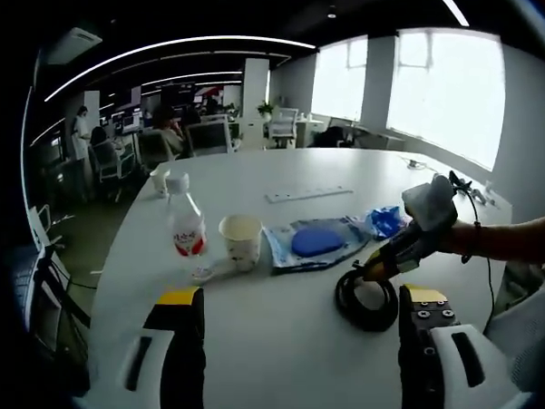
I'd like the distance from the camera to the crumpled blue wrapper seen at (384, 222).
About 0.404 metres
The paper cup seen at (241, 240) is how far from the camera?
About 0.267 metres
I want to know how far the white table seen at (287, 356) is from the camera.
About 0.183 metres
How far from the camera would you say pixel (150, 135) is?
About 1.632 metres
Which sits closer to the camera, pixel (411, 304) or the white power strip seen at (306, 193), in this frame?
Pixel (411, 304)
